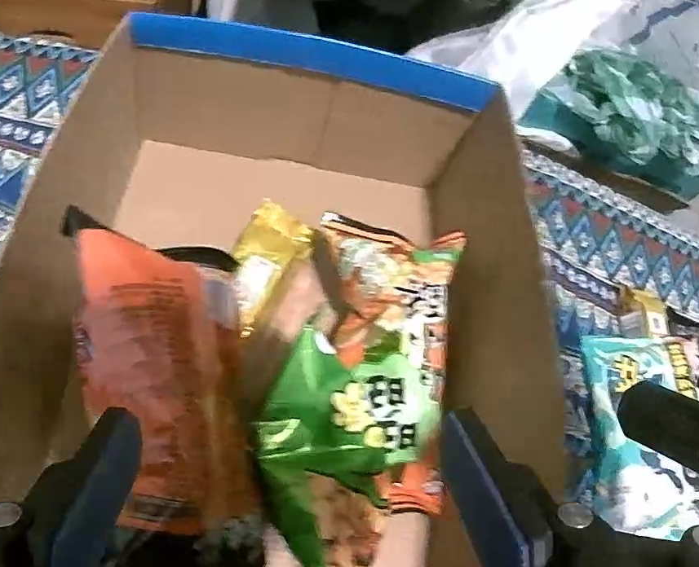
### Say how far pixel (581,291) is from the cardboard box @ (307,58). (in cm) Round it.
26cm

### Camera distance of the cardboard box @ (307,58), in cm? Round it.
26cm

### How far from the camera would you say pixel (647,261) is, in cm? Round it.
40cm

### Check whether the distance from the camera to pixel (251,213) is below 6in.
no

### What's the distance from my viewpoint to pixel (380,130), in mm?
312mm

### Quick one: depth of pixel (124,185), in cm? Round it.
30cm

